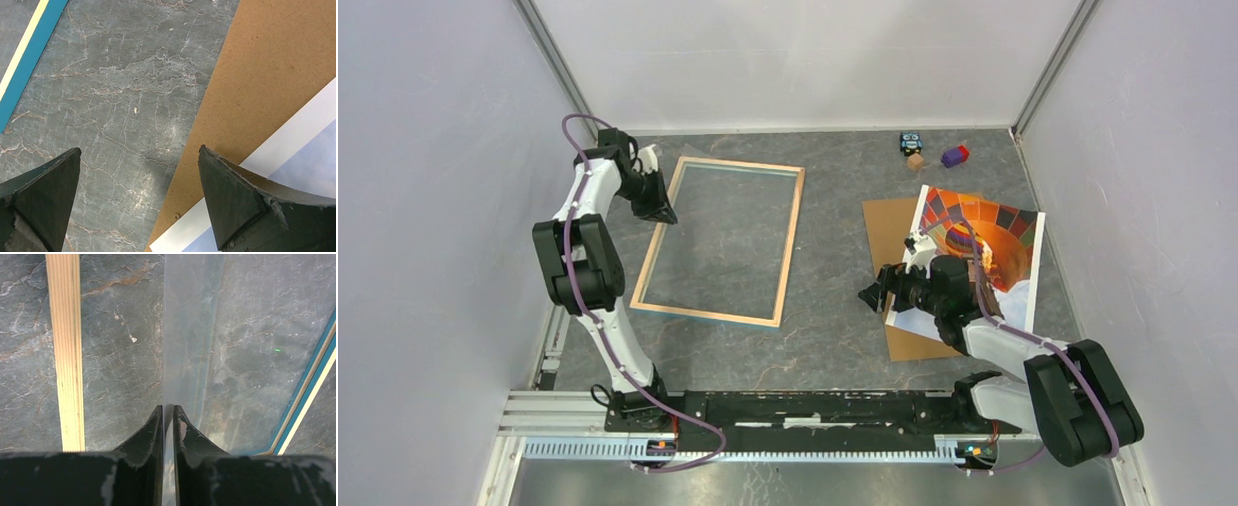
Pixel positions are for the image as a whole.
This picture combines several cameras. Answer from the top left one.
From fingertips to the hardboard near (255, 79), what's the distance? (in inches) No need to be exact. The gap between the jaw tips and the hardboard near (255, 79) is about 4 inches.
